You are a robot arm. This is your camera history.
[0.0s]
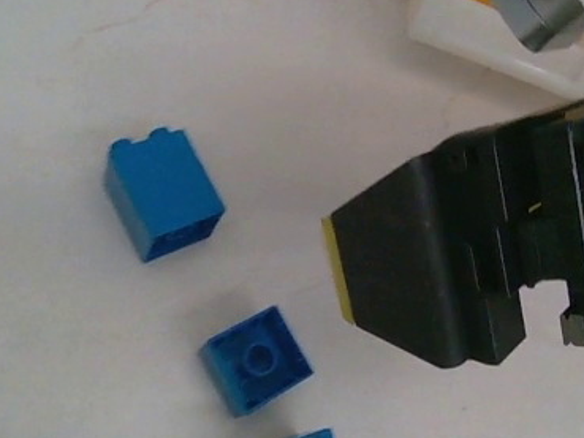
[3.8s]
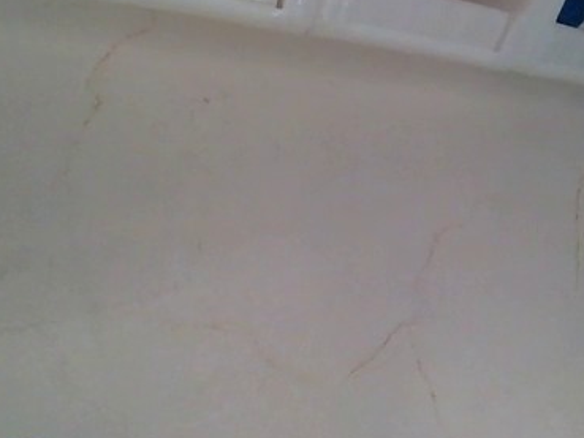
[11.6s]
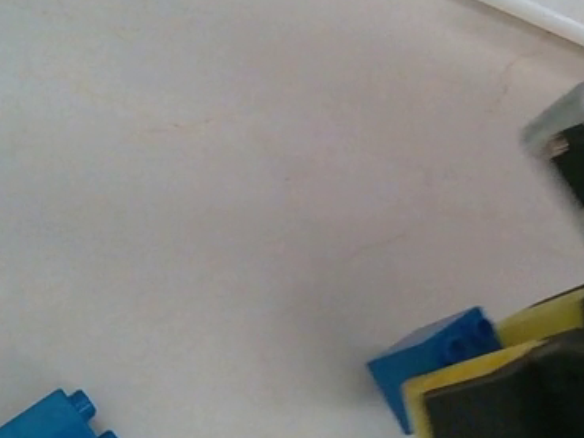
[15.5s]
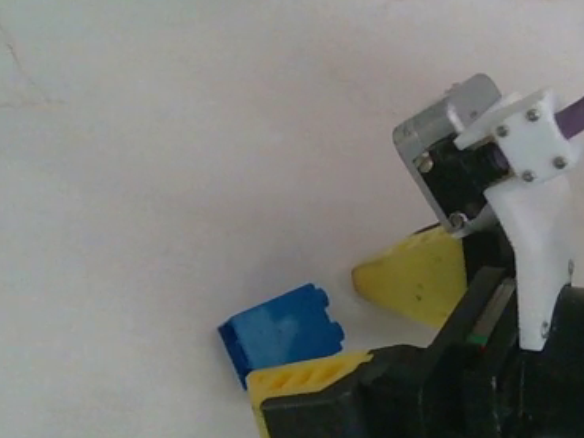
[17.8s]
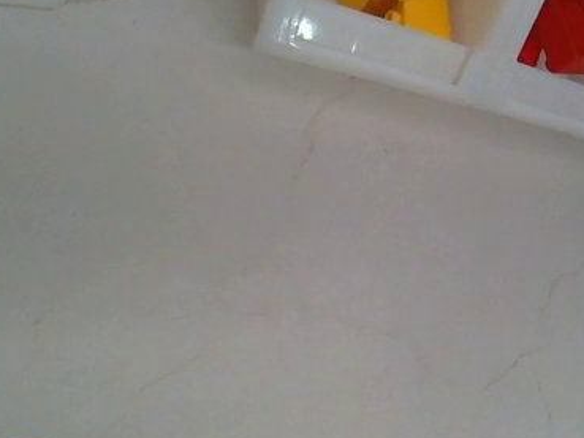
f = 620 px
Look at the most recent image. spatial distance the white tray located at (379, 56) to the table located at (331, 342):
135 mm
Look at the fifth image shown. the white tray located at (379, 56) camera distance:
293 mm
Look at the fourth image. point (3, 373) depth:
253 mm
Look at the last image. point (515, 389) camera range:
311 mm
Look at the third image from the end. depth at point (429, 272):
284 mm
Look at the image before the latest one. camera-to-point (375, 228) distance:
314 mm
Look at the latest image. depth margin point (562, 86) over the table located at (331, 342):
53 mm
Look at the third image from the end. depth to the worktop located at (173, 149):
266 mm
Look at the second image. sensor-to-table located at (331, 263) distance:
274 mm
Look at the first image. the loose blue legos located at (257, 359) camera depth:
248 mm
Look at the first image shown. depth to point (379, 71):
344 mm
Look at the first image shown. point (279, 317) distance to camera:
248 mm
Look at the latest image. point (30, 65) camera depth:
263 mm
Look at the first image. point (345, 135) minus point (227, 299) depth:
52 mm
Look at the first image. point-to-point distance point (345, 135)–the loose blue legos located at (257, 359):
130 mm
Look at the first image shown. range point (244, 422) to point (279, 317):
46 mm
